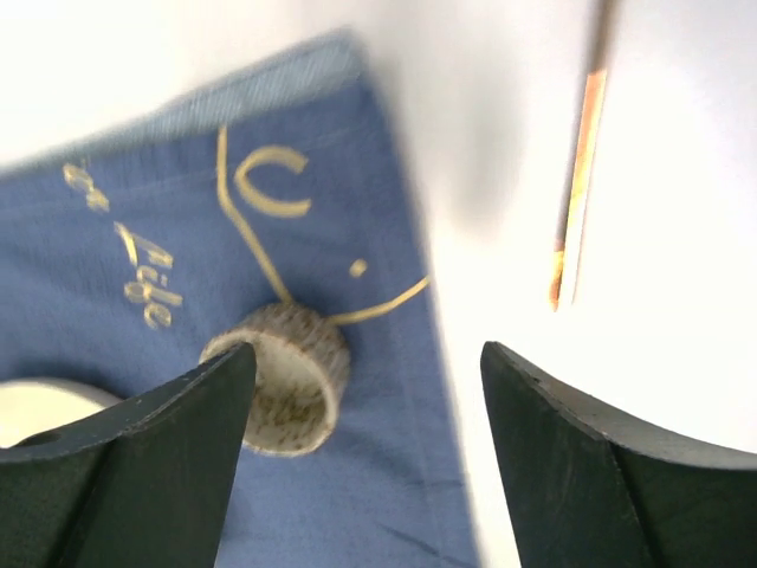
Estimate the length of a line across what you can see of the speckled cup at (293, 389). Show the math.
True size ≈ 7.0 cm
Opposite edges: (252, 314), (322, 443)
Size in the image = √((322 − 252)² + (443 − 314)²) = 147 px
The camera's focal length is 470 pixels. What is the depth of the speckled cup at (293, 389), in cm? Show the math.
Depth = focal length × true size ÷ size in the image = 470 × 7.0 ÷ 147 = 22.4 cm
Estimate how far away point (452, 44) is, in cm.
17.6
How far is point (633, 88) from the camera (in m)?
0.169
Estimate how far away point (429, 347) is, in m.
0.229
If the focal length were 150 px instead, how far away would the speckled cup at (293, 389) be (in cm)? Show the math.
Depth = focal length × true size ÷ size in the image = 150 × 7.0 ÷ 147 = 7.1 cm
